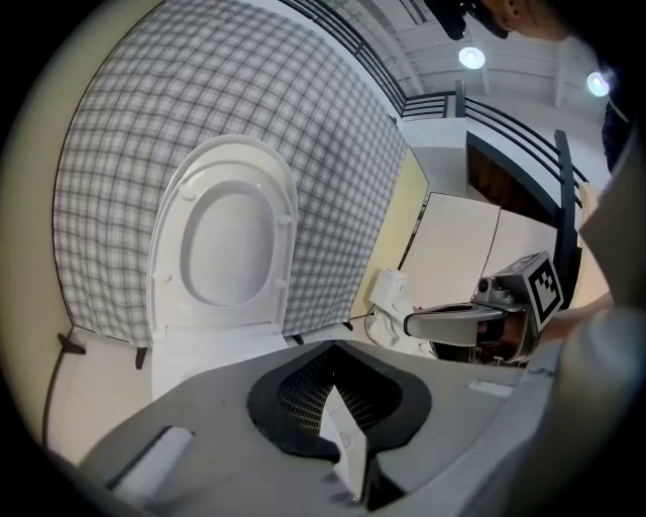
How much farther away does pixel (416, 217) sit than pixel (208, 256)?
120.9 centimetres.
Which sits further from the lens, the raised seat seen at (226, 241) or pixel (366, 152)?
Pixel (366, 152).
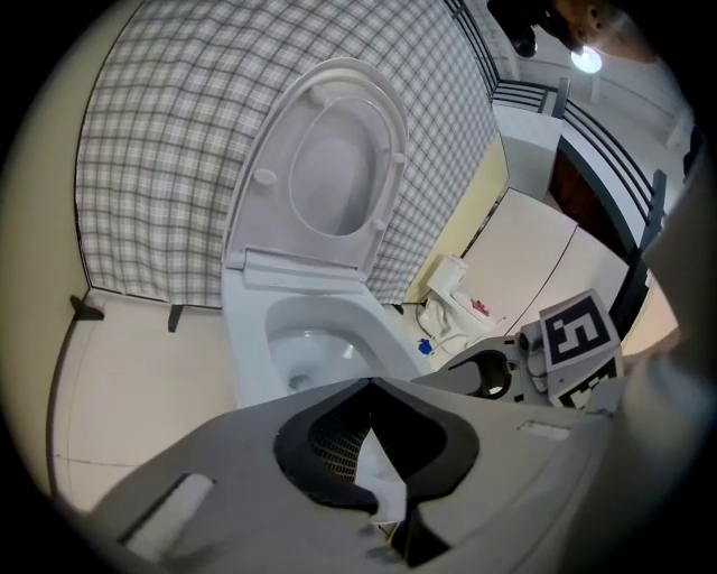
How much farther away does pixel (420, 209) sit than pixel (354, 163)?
52.2 centimetres.
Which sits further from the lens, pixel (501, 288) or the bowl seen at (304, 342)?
Pixel (501, 288).
